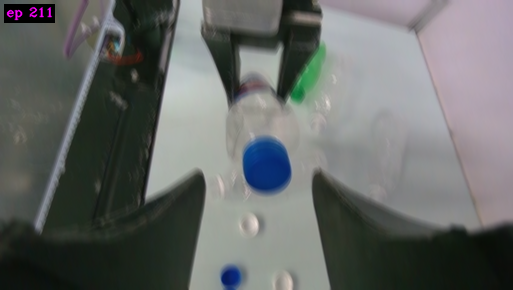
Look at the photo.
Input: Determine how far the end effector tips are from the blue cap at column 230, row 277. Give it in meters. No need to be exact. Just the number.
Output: 0.31
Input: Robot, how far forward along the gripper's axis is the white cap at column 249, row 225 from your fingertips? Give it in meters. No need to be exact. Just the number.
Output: 0.09
